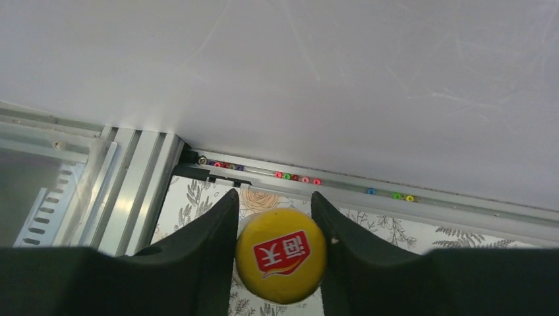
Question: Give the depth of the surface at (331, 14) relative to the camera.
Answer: 124 millimeters.

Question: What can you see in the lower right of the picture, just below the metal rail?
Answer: It is a white surface printed with dark leaf and plant patterns.

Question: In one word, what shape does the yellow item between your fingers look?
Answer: Round

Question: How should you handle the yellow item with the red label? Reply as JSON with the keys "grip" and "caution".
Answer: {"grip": "gentle, with a finger on each side", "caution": "do not squeeze hard, and keep it from slipping out"}

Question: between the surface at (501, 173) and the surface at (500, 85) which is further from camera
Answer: The surface at (501, 173).

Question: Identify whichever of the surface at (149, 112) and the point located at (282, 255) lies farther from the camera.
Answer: The surface at (149, 112).

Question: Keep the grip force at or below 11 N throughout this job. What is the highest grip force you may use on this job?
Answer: 11 N

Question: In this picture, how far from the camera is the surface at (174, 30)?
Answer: 154 millimeters.

